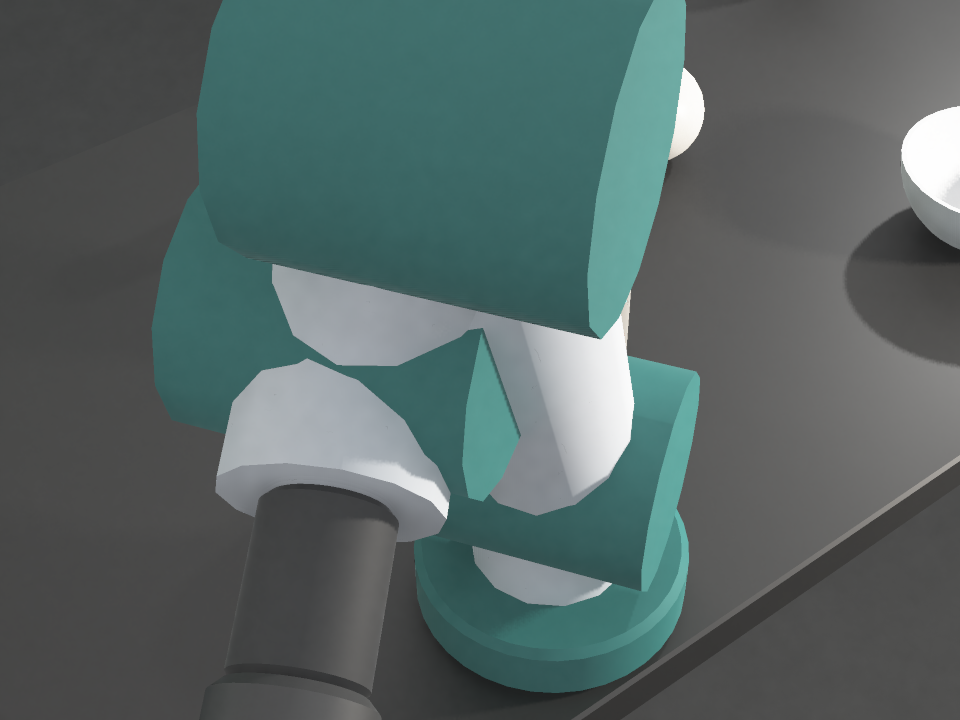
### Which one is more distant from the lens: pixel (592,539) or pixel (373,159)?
pixel (592,539)

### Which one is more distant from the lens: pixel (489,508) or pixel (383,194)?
pixel (489,508)

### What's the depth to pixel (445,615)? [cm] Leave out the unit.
75.2

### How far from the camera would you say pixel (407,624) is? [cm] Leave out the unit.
78.8

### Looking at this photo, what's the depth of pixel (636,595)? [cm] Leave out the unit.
75.6

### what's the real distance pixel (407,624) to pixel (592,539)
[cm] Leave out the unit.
14.5

